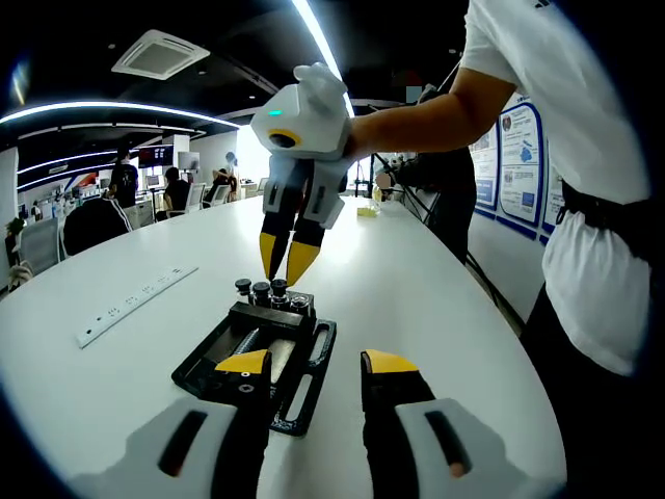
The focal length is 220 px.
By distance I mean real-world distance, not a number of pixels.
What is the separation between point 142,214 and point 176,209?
64.8 centimetres

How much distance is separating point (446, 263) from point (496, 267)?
209.9cm

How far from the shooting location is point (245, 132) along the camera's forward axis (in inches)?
205.13

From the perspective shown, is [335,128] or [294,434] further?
[335,128]

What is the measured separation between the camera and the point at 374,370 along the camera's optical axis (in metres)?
0.08

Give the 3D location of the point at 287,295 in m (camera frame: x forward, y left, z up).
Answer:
(0.239, 0.042, -0.047)

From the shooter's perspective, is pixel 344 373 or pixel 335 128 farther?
pixel 344 373

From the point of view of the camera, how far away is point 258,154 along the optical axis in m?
5.35

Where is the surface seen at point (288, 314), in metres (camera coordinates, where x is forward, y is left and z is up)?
(0.212, 0.037, -0.061)

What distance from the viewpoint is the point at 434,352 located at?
21.2cm

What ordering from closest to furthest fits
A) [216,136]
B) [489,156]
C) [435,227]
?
[435,227], [489,156], [216,136]

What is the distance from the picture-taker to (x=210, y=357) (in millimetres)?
166

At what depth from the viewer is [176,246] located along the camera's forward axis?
0.51m

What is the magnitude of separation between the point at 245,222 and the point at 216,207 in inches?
21.33

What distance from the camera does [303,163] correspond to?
0.690ft

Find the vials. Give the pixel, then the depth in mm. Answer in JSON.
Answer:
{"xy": [277, 295], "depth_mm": 222}

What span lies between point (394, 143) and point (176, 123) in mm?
6603

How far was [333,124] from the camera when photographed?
0.16m
